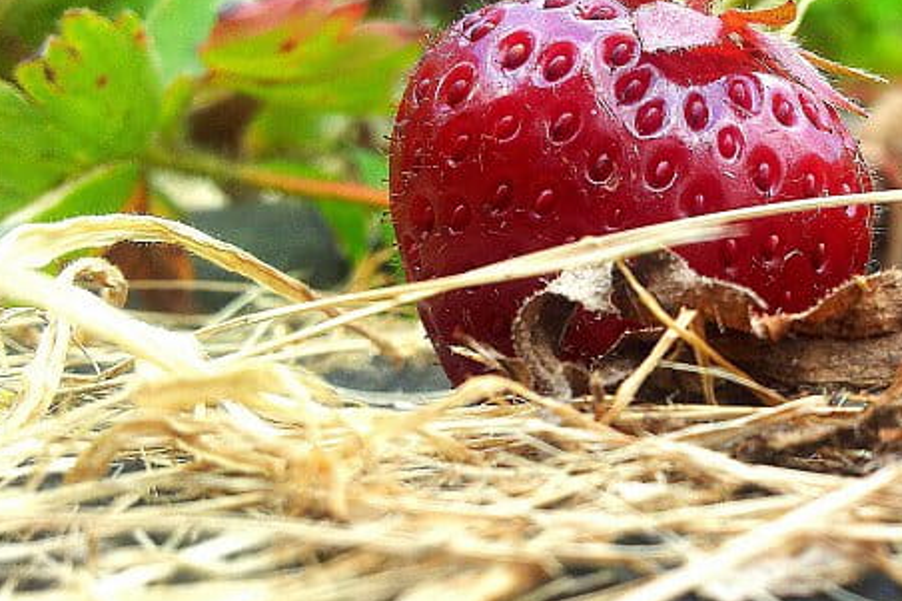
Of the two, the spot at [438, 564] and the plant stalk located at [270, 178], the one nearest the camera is the spot at [438, 564].
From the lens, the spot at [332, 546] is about 0.118 m away.
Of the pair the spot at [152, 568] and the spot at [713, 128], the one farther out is the spot at [713, 128].
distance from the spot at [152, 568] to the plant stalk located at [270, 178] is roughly 0.108 m
